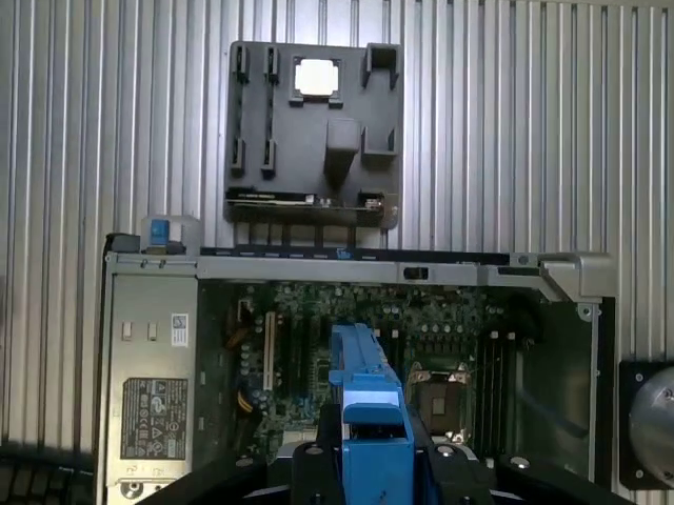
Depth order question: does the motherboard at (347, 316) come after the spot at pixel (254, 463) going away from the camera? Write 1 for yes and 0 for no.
1
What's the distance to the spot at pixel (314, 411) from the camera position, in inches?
18.7 inches.
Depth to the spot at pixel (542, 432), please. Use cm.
43.2 centimetres.
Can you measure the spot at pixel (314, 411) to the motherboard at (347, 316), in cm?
11.6 centimetres.
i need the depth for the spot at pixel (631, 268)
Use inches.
20.3 inches.
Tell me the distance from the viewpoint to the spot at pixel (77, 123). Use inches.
19.0 inches.
